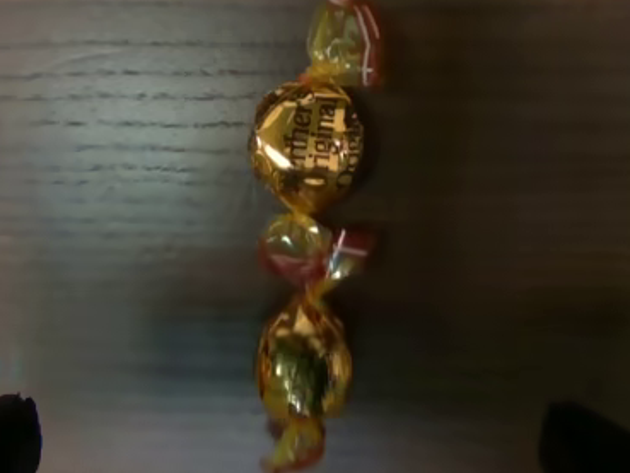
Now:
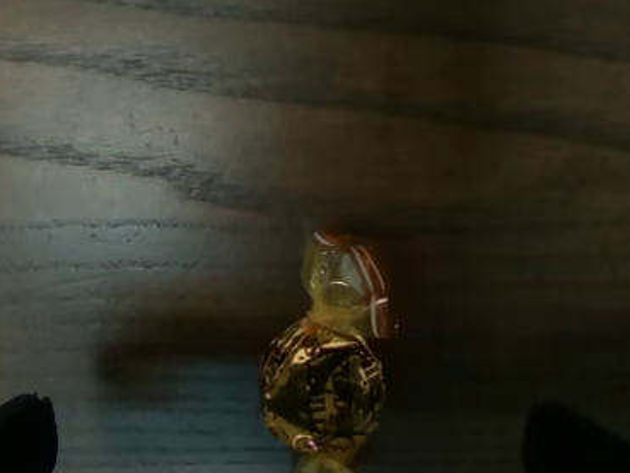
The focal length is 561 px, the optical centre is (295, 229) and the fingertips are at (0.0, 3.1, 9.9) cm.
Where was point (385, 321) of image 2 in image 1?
[374, 70]
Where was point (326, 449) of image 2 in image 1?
[301, 192]
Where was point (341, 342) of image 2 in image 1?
[332, 94]
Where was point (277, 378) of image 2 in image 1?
[268, 113]
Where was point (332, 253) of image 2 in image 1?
[336, 14]
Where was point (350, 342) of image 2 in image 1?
[340, 96]
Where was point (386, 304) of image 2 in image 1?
[378, 54]
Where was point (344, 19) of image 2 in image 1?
out of view
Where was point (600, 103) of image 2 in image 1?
out of view
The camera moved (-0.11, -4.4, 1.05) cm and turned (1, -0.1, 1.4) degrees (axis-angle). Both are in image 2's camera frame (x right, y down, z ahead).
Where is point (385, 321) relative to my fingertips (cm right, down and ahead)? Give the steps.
Same point in image 1: (374, 70)
Lens distortion: small
Corrected for the turn = (374, 70) rotated by (-1, 0.1, -1.4) degrees = (371, 79)
Disparity in y = 79 - 321 = -242 px
Pixels from centre = 79 - 229 = -150 px
Depth = (focal length * move down - pixels from centre * move ahead) / disparity = (561 * (-4.4) - (-150) * 1.05) / (-242) = (-2468.4 - (-157.5)) / (-242) = -2310.9 / (-242) = 9.5 cm
Right of the camera = (x - centre x) * depth / focal length = (385 - 295) * 9.5 / 561 = 1.5 cm
Down from the camera = (y - centre y) * depth / focal length = (321 - 229) * 9.5 / 561 = 1.6 cm
Offset = (right, down, depth) - fingertips = (1.5, 1.6, 9.5) - (0.0, 3.1, 9.9) = (1.5, -1.5, -0.4) cm
Would the fingertips close on that exact spot? maybe
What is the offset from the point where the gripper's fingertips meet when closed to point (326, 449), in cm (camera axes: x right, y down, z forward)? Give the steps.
Same point in image 1: (301, 192)
Lens distortion: small
Corrected for the turn = (301, 192) rotated by (-1, 0.1, -1.4) degrees = (301, 202)
Disparity in y = 202 - 449 = -247 px
Pixels from centre = 202 - 229 = -27 px
Depth = (focal length * move down - pixels from centre * move ahead) / disparity = (561 * (-4.4) - (-27) * 1.05) / (-247) = (-2468.4 - (-28.35)) / (-247) = -2440.05 / (-247) = 9.9 cm
Right of the camera = (x - centre x) * depth / focal length = (326 - 295) * 9.9 / 561 = 0.5 cm
Down from the camera = (y - centre y) * depth / focal length = (449 - 229) * 9.9 / 561 = 3.9 cm
Offset = (right, down, depth) - fingertips = (0.5, 3.9, 9.9) - (0.0, 3.1, 9.9) = (0.5, 0.8, 0.0) cm
Would the fingertips close on that exact spot? yes
